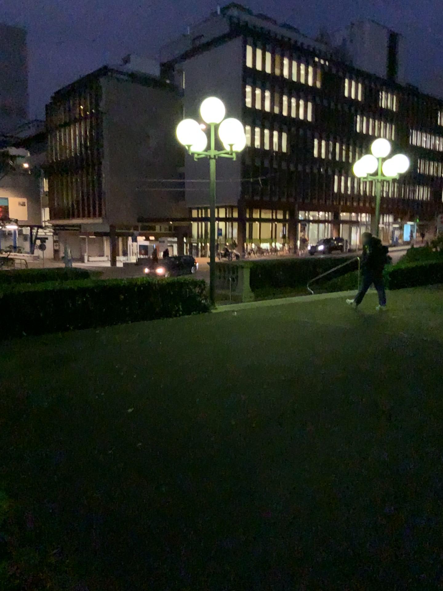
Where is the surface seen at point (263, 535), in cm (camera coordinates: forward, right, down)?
(260, 23, 131)

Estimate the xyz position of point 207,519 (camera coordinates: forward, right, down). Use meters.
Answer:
(2.75, -0.07, 1.29)

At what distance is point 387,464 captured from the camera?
3.40m

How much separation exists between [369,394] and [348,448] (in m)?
1.32

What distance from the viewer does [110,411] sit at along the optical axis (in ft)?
14.4

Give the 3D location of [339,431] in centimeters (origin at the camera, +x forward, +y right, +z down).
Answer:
(396, 96, 115)

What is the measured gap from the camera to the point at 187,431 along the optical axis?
3951 millimetres

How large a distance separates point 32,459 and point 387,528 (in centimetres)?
239

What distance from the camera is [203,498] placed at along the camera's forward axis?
9.70 ft

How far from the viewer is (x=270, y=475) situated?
127 inches

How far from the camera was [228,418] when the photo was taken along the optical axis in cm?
424

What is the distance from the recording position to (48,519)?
2740mm

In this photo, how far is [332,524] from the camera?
270 centimetres

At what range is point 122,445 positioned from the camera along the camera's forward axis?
145 inches
